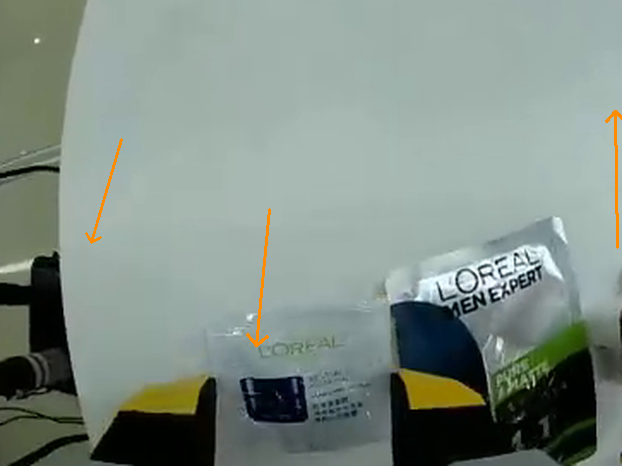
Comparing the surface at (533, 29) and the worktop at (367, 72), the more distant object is the surface at (533, 29).
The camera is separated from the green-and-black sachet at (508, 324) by 155mm.
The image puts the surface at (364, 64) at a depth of 173mm.
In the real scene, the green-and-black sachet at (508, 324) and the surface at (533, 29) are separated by 214mm, point to point.
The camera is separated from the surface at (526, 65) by 193mm.
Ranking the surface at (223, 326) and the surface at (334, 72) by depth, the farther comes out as the surface at (334, 72).
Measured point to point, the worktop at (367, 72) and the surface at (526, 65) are 122mm apart.
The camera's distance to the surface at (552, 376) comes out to 154mm.
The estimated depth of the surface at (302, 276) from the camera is 151mm.
